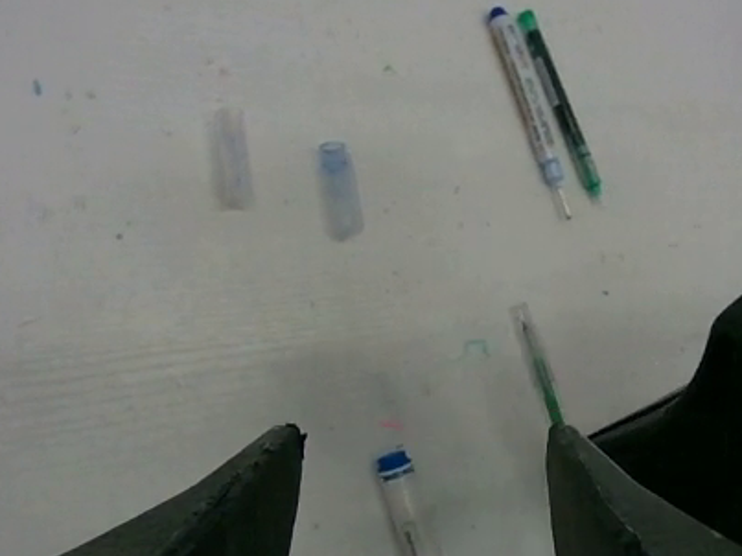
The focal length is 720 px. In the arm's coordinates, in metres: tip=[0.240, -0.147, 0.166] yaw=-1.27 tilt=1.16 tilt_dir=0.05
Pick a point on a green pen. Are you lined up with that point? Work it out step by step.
Green pen: pixel (582, 161)
Going straight down, the gripper lands at: (243, 464)
Offset right in the picture: about 0.178 m
Offset up in the picture: about 0.177 m
Picture right, in the arm's axes = (cos(yaw), sin(yaw)) = (cos(-1.27), sin(-1.27)) = (0.296, -0.955)
Picture up, in the arm's axes = (-sin(yaw), cos(yaw)) = (0.955, 0.296)
Move = offset right * picture right + offset up * picture up = 0.178 * (0.296, -0.955) + 0.177 * (0.955, 0.296) = (0.222, -0.118) m
New position = tip + move = (0.240, -0.147) + (0.222, -0.118) = (0.462, -0.265) m
Length of the move = sqrt(0.222^2 + (-0.118)^2) = 0.251 m
Lined up (within 0.02 m)? 0.251 >= 0.02, so no
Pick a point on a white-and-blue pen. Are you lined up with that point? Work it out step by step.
White-and-blue pen: pixel (394, 466)
Going straight down, the gripper lands at: (243, 464)
Offset right in the picture: about 0.065 m
Offset up in the picture: about 0.001 m
Picture right, in the arm's axes = (cos(yaw), sin(yaw)) = (cos(-1.27), sin(-1.27)) = (0.296, -0.955)
Picture up, in the arm's axes = (-sin(yaw), cos(yaw)) = (0.955, 0.296)
Move = offset right * picture right + offset up * picture up = 0.065 * (0.296, -0.955) + 0.001 * (0.955, 0.296) = (0.020, -0.062) m
New position = tip + move = (0.240, -0.147) + (0.020, -0.062) = (0.260, -0.209) m
Length of the move = sqrt(0.020^2 + (-0.062)^2) = 0.065 m
Lined up (within 0.02 m)? 0.065 >= 0.02, so no
